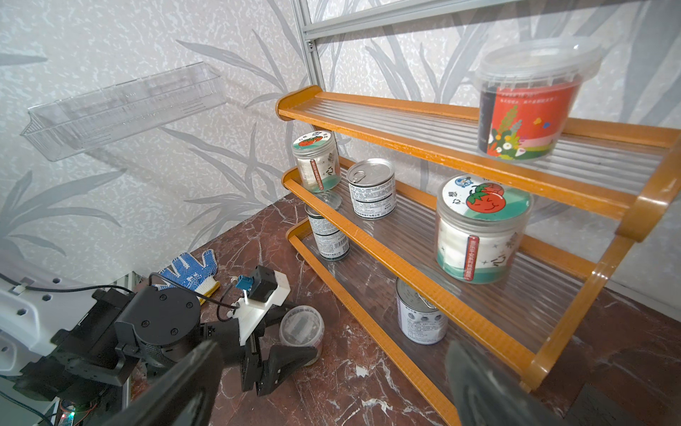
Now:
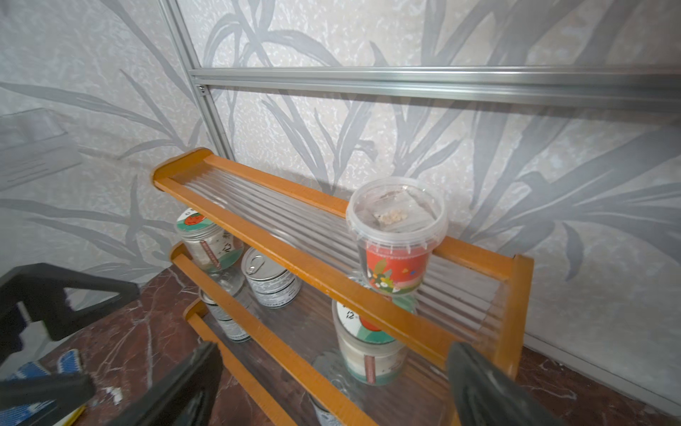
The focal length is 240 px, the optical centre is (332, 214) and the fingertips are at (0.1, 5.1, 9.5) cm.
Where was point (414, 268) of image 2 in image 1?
[549, 119]
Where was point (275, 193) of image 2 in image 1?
[382, 111]
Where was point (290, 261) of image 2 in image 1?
[405, 143]
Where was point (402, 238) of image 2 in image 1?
[544, 69]
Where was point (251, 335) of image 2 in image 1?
[347, 245]
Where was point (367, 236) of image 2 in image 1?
[501, 78]
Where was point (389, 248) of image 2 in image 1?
[526, 84]
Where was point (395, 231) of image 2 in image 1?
[535, 66]
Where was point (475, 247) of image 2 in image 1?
[623, 125]
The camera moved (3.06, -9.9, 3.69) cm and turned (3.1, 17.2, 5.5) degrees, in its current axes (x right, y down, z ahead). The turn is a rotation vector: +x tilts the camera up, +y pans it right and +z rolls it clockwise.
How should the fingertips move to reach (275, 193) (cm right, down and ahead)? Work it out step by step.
In image 1: (382, 111)
Lens distortion: small, but non-square pixels can throw off triangulation
Estimated depth ≈ 32.5 cm
Right of the camera ≈ -7.8 cm
Down from the camera ≈ -2.6 cm
Offset = (right, down, depth) - fingertips = (-7.8, -2.6, 32.5) - (0.1, 5.1, 9.5) = (-7.9, -7.7, 23.0) cm
Would closing now pinch that exact spot? no
